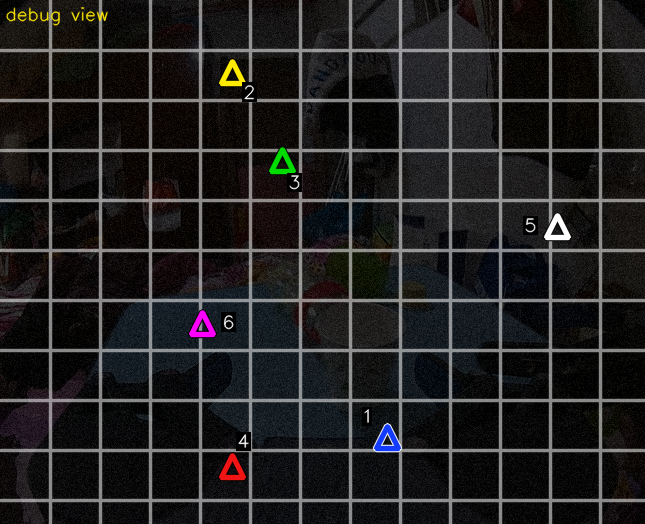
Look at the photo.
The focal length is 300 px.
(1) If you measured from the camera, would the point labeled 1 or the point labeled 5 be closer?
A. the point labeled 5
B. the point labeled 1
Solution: B
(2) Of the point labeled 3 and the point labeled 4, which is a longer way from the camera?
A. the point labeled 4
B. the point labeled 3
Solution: B
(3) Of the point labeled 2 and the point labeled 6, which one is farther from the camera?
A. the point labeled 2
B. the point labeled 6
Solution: A
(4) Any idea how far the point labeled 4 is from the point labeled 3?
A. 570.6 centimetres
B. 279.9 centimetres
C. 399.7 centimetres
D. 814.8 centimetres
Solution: B
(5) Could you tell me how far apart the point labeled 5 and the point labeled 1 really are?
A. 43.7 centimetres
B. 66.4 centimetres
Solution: B
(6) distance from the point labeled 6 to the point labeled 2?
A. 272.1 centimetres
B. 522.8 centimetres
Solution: A
